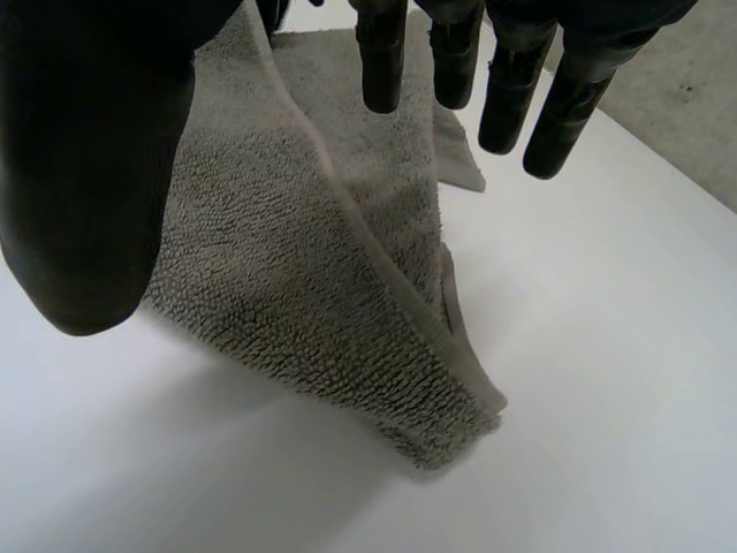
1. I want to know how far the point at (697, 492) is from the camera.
13.3 in
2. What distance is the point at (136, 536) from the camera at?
9.6 in
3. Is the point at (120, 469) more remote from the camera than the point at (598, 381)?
No
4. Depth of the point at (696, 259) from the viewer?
19.3 in
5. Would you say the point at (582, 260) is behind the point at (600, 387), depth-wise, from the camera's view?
Yes
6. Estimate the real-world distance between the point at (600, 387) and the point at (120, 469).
13.8 in
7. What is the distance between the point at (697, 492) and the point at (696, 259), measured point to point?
10.2 in
